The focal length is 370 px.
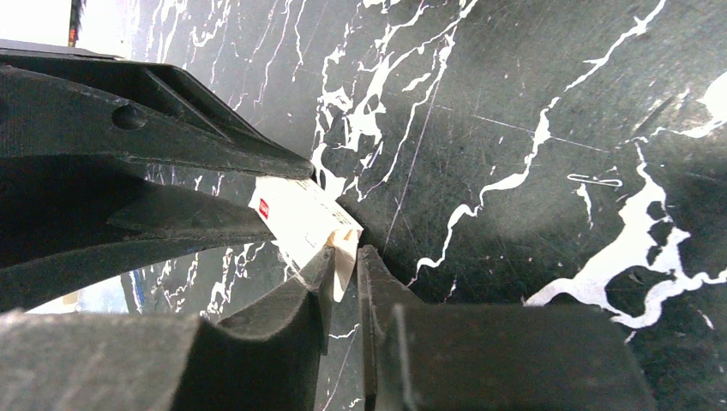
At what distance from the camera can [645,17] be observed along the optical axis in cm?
8.7

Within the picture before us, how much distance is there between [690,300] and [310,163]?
139 mm

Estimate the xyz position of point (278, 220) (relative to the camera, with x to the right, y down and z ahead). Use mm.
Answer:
(-38, 5, 166)

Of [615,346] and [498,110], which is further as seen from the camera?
[498,110]

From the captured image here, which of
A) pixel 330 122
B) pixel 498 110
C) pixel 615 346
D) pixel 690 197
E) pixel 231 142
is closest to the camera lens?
pixel 615 346

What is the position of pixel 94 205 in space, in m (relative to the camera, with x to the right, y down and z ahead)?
(-0.109, -0.001, 0.149)

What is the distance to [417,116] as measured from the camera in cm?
13.5

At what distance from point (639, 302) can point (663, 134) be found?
1.60 inches

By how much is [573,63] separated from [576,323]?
8.9 centimetres

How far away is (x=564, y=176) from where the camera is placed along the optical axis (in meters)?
0.101

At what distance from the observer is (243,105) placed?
0.733 feet

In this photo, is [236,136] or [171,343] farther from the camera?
[236,136]

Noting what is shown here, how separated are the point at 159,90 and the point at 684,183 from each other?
17.5cm

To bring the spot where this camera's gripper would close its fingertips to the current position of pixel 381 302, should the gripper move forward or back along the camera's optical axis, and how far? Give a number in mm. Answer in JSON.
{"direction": "back", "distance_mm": 63}

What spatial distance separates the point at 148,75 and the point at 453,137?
0.122 metres

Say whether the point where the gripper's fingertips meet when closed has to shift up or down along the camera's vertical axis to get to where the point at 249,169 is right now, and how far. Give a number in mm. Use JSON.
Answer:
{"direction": "up", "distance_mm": 34}

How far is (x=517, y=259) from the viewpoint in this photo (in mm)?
111

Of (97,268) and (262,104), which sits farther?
(262,104)

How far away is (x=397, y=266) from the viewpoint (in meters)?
0.144

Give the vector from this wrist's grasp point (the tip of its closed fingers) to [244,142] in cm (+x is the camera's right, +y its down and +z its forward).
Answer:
(-4.2, -4.5, 0.5)

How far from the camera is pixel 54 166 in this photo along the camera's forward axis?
0.129 m

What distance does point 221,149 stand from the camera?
0.141m

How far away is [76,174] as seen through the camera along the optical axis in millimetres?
140

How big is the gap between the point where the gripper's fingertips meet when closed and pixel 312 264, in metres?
0.029

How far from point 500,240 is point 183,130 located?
11.2cm

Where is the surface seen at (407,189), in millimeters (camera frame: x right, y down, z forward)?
(16, -7, 139)

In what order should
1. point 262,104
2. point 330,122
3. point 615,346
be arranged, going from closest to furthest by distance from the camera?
point 615,346 < point 330,122 < point 262,104
